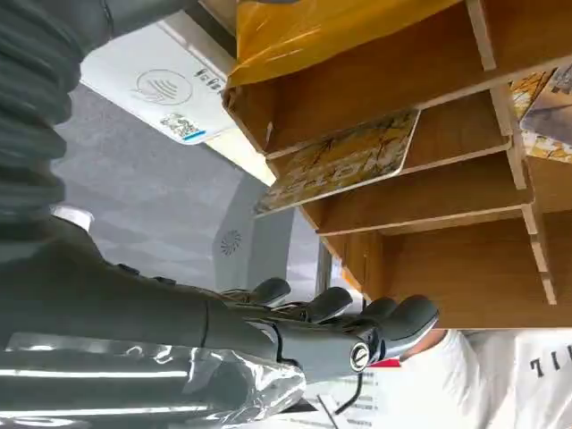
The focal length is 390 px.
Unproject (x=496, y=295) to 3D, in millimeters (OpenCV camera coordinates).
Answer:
(118, 45, 206)

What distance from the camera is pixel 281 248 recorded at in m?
1.375

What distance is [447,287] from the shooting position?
0.226 m

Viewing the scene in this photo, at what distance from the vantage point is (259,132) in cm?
17.9

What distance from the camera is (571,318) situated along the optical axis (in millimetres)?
177

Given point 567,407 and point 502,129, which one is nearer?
point 502,129

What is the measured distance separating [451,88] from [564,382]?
2.532 feet

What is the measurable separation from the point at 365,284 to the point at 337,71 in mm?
129

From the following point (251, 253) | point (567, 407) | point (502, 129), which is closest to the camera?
point (502, 129)

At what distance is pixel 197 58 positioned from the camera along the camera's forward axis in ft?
0.667

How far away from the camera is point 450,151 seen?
0.141 meters

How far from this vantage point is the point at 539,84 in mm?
150

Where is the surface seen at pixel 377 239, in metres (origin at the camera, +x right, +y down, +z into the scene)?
(0.063, 0.017, 0.261)

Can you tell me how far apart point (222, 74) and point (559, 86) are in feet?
0.528

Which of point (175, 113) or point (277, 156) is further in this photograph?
point (175, 113)

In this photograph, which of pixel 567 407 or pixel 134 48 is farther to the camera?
pixel 567 407

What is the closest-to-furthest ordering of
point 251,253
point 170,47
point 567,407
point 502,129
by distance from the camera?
point 502,129 → point 170,47 → point 567,407 → point 251,253

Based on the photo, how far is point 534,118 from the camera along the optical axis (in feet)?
0.530

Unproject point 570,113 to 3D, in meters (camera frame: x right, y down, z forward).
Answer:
(0.122, -0.044, 0.155)

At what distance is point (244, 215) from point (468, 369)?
904 mm

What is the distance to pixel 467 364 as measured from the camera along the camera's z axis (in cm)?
65.4

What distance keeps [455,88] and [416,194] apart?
62 mm

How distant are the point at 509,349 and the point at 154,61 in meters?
0.746
